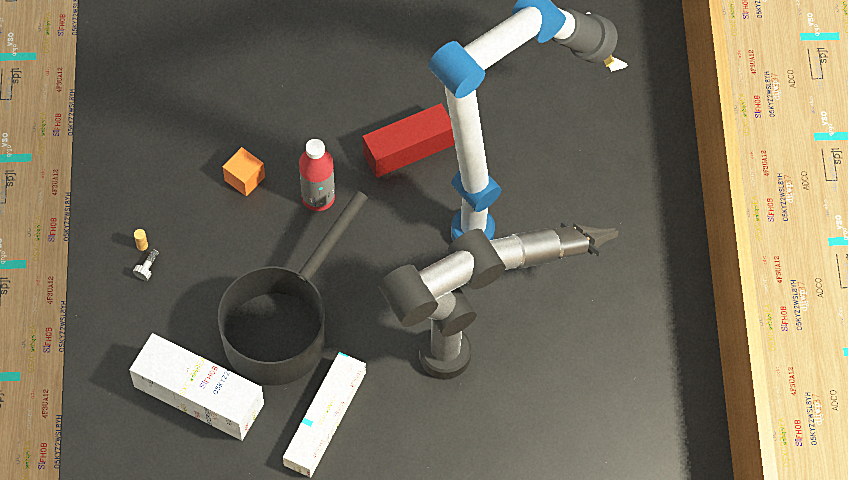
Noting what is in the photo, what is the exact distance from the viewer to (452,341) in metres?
3.332

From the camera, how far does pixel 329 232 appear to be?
3418 mm

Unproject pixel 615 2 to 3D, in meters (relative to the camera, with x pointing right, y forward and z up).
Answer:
(0.338, 3.749, 0.420)

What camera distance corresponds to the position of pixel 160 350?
3360 mm

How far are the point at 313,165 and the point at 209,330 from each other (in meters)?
0.319

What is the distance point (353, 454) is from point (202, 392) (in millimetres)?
259

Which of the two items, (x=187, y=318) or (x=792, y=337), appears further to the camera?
(x=792, y=337)

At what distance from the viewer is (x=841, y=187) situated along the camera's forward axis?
15.082 feet

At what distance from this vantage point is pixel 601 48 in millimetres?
3257

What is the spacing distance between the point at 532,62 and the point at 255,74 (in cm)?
48.1

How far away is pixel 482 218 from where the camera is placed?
11.325 ft

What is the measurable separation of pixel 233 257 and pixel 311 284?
0.189 m

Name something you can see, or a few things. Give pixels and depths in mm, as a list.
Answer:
- bolt (143,269): 3473 mm
- block (244,171): 3533 mm

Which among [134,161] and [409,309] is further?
[134,161]

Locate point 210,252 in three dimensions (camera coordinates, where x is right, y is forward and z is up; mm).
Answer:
(-354, 3519, -21)

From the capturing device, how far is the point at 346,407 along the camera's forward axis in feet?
11.125

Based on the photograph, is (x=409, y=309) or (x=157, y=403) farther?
(x=157, y=403)

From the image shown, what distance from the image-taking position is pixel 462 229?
11.486 feet
